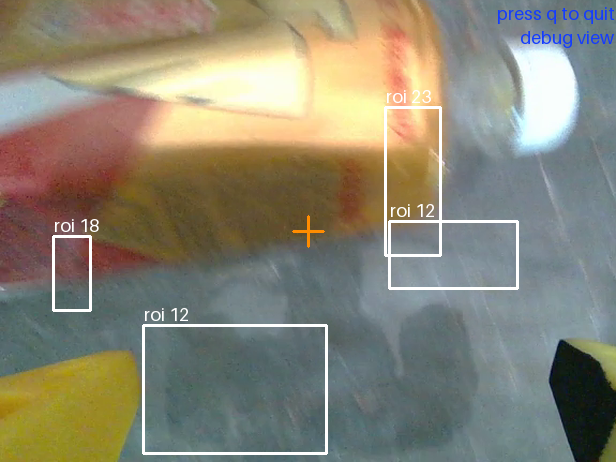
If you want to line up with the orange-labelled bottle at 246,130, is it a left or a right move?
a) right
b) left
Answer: b)
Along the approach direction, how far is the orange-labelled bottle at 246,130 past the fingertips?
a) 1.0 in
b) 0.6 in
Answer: a)
